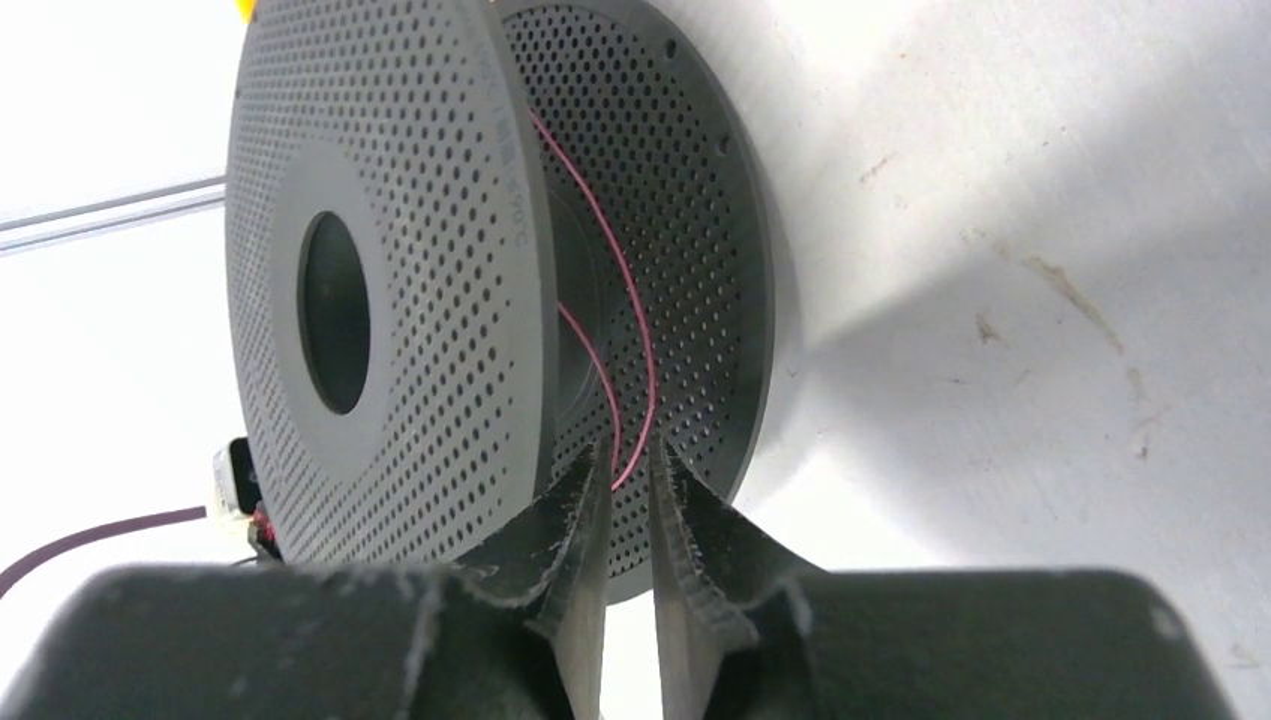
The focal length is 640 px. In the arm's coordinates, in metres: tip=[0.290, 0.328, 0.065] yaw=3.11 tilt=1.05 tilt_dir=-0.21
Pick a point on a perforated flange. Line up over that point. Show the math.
Perforated flange: at (390, 246)
Going straight down, the gripper lands at: (768, 368)
Gap right in the image ≈ -0.043 m
Gap up in the image ≈ 0.038 m
Image right, in the arm's axes = (cos(yaw), sin(yaw)) = (cos(3.11), sin(3.11)) = (-1.000, 0.032)
Image up, in the arm's axes = (-sin(yaw), cos(yaw)) = (-0.032, -1.000)
Move = gap right * image right + gap up * image up = -0.043 * (-1.000, 0.032) + 0.038 * (-0.032, -1.000) = (0.042, -0.039) m
New position = tip + move = (0.290, 0.328) + (0.042, -0.039) = (0.332, 0.289) m
Distance to move = sqrt(0.042^2 + (-0.039)^2) = 0.057 m
Already lined up (within 0.02 m)? 0.057 >= 0.02, so no
